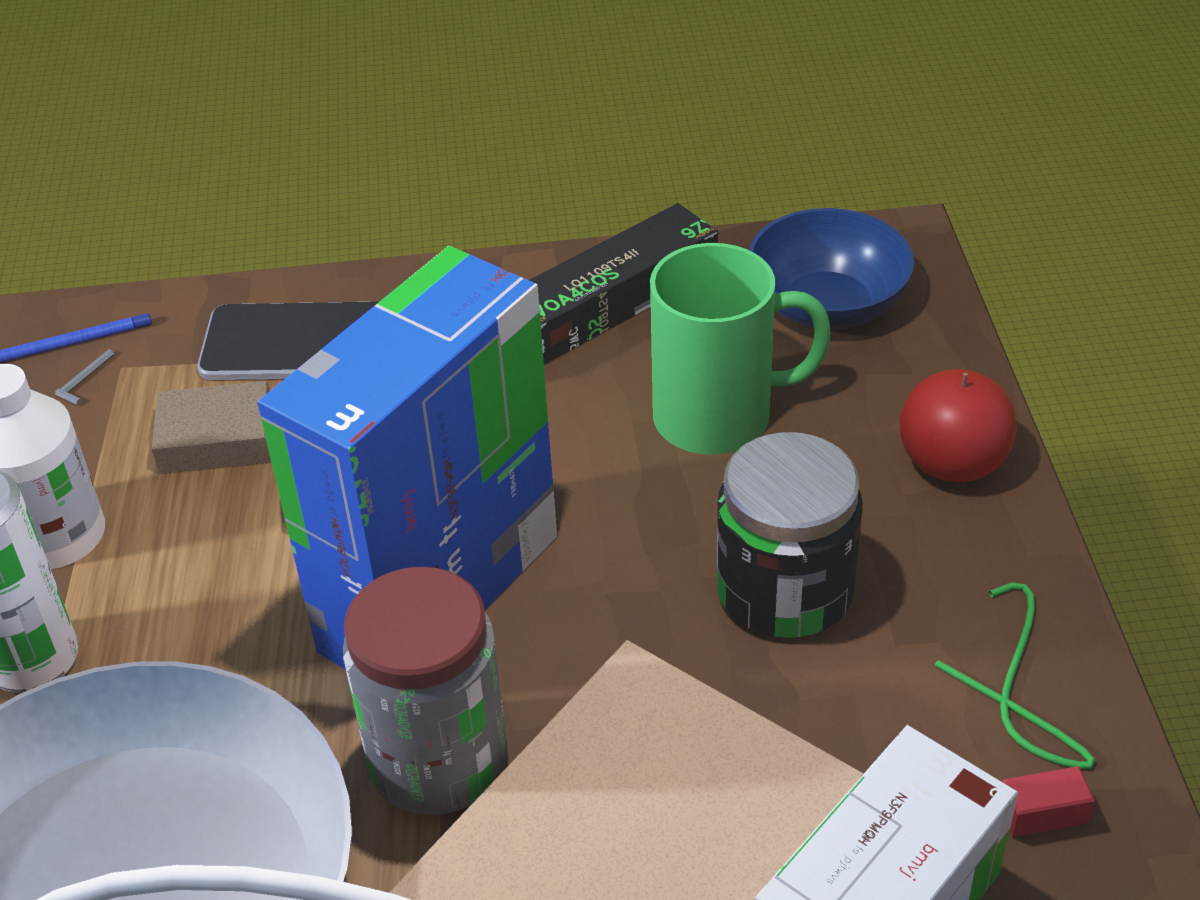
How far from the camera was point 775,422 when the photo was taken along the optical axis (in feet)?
3.688

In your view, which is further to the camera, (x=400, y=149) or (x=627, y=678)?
(x=400, y=149)

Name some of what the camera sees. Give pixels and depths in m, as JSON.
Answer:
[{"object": "box", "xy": [209, 428], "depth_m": 1.105}]

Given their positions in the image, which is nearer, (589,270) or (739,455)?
(739,455)

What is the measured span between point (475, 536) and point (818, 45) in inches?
81.45

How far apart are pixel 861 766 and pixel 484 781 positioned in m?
0.201

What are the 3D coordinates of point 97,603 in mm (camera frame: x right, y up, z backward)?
(-297, -91, -1035)

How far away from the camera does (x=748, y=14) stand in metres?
2.946

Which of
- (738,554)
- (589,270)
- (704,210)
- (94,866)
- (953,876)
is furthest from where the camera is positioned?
(704,210)

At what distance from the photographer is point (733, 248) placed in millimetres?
1078

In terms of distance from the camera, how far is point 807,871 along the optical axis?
806mm

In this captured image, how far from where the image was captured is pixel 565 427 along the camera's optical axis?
1.128m

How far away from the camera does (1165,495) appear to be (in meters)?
2.124

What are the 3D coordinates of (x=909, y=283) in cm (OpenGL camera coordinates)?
(21.6, 11.6, -121.9)

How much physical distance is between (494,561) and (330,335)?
10.32 inches

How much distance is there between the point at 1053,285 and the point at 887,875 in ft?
5.696

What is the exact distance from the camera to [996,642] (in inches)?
38.98

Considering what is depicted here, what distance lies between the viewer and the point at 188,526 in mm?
1077
